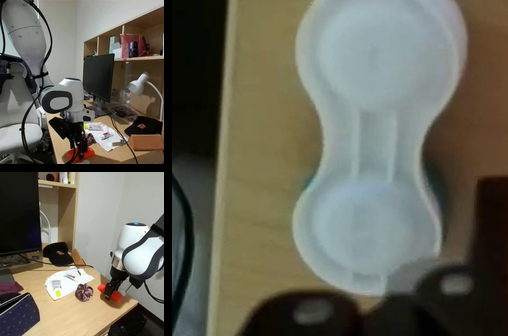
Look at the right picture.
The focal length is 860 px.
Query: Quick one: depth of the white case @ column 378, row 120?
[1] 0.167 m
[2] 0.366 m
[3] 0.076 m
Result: 1
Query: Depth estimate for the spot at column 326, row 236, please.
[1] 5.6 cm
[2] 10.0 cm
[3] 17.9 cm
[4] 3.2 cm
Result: 3
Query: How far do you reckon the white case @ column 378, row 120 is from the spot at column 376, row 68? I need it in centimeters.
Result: 1.0 cm
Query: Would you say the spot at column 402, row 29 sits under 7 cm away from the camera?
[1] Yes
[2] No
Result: 2
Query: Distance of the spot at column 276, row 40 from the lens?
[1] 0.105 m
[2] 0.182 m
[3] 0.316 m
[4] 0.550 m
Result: 2
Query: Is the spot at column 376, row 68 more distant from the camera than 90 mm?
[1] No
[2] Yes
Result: 2
